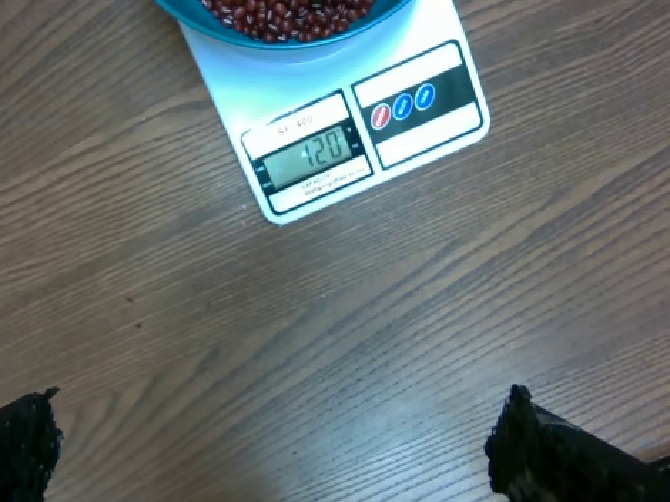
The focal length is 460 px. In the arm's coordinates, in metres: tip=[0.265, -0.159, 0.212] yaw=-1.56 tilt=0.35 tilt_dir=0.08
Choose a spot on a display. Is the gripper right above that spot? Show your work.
Display: at (318, 151)
Going straight down, the gripper lands at: (290, 274)
Gap right in the picture ≈ 0.017 m
Gap up in the picture ≈ 0.080 m
Picture right, in the arm's axes = (cos(yaw), sin(yaw)) = (cos(-1.56), sin(-1.56)) = (0.011, -1.000)
Picture up, in the arm's axes = (-sin(yaw), cos(yaw)) = (1.000, 0.011)
Move = gap right · picture right + gap up · picture up = 0.017 · (0.011, -1.000) + 0.080 · (1.000, 0.011) = (0.080, -0.016) m
Goal = tip + move = (0.265, -0.159) + (0.080, -0.016) = (0.345, -0.175) m
Distance to move = √(0.080² + (-0.016)²) = 0.082 m
Lined up (within 0.02 m)? 0.082 ≥ 0.02, so no
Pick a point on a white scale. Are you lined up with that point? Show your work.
White scale: at (344, 111)
Going straight down, the gripper lands at: (290, 274)
Gap right in the picture ≈ 0.031 m
Gap up in the picture ≈ 0.104 m
Picture right, in the arm's axes = (cos(yaw), sin(yaw)) = (cos(-1.56), sin(-1.56)) = (0.011, -1.000)
Picture up, in the arm's axes = (-sin(yaw), cos(yaw)) = (1.000, 0.011)
Move = gap right · picture right + gap up · picture up = 0.031 · (0.011, -1.000) + 0.104 · (1.000, 0.011) = (0.104, -0.030) m
Goal = tip + move = (0.265, -0.159) + (0.104, -0.030) = (0.369, -0.189) m
Distance to move = √(0.104² + (-0.030)²) = 0.108 m
Lined up (within 0.02 m)? 0.108 ≥ 0.02, so no
